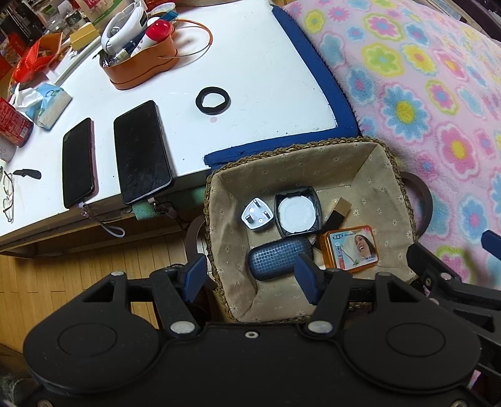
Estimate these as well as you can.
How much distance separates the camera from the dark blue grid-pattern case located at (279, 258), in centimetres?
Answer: 29.1
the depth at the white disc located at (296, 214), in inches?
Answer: 12.5
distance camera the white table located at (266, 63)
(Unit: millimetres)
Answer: 337
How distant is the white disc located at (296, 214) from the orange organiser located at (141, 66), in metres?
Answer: 0.353
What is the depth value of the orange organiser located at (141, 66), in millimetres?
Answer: 314
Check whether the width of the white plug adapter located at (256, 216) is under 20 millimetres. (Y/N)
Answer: N.
